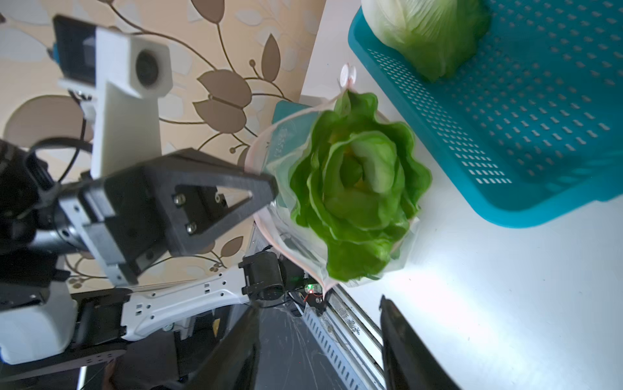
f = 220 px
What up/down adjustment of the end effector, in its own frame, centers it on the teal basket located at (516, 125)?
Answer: 3.7 cm up
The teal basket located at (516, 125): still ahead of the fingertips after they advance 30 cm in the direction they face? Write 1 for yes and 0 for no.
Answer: 0
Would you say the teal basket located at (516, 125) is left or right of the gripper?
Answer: right
